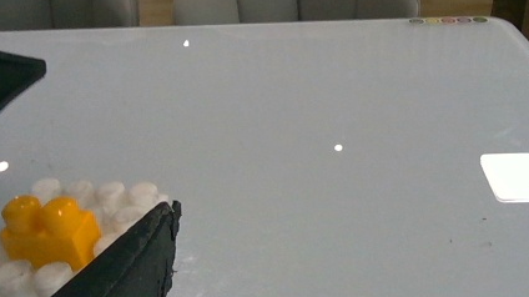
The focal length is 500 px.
[request] which direction should the robot hand go, and how much, to face the yellow block at column 45, row 227 straight on
[A] 221 millimetres to the right; 211 millimetres up
[B] 221 millimetres to the left; 211 millimetres up
[C] 221 millimetres to the right; 211 millimetres down
[D] 221 millimetres to the left; 211 millimetres down
[reply] [D]
[request] Along the gripper's forward direction, how far do the fingertips have left to the yellow block at column 45, row 227?
[A] 203 millimetres
[B] 441 millimetres
[C] 960 millimetres
[D] 2088 millimetres
[reply] [A]
